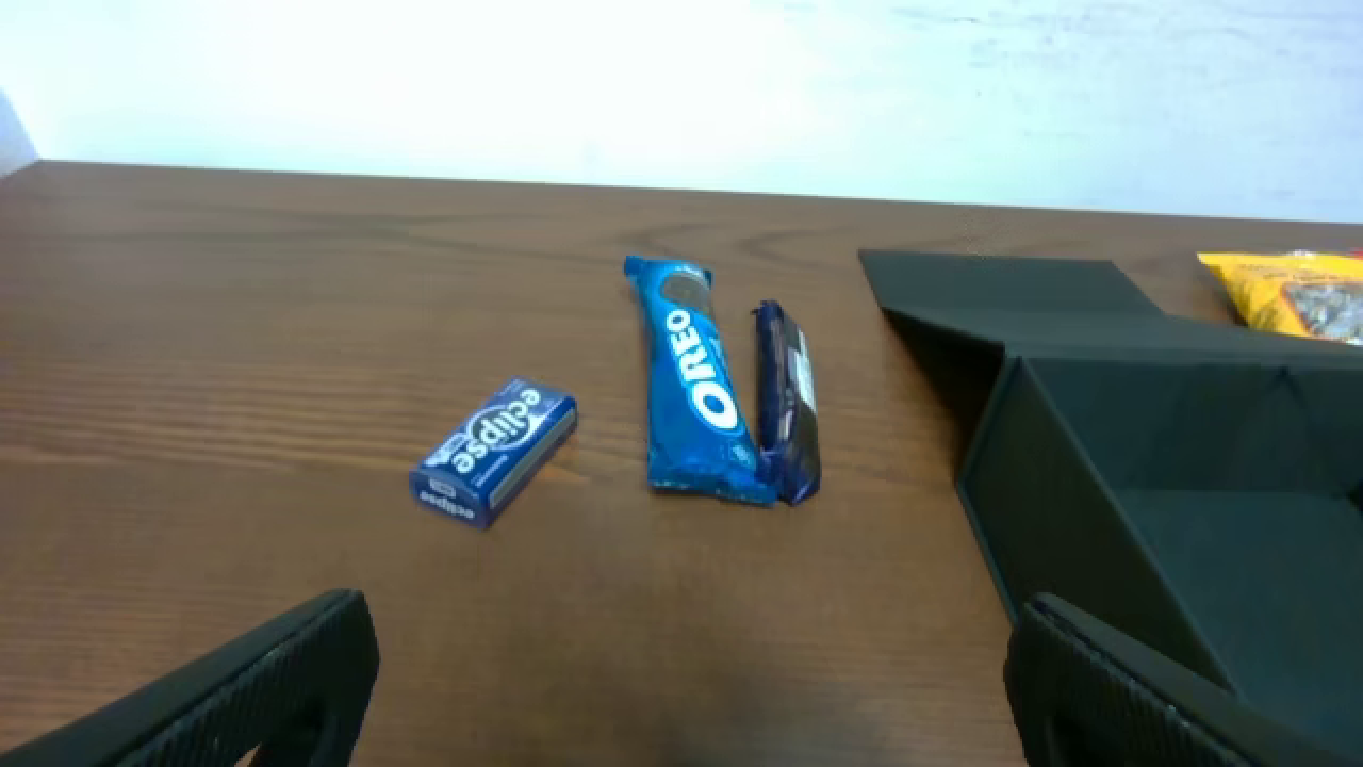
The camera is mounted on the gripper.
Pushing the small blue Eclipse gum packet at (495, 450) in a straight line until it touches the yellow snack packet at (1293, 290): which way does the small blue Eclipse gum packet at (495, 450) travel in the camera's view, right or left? Right.
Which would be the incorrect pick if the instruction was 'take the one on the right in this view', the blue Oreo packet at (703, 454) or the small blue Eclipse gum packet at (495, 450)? The small blue Eclipse gum packet.
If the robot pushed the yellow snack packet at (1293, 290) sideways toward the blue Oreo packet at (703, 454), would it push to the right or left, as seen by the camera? Left.
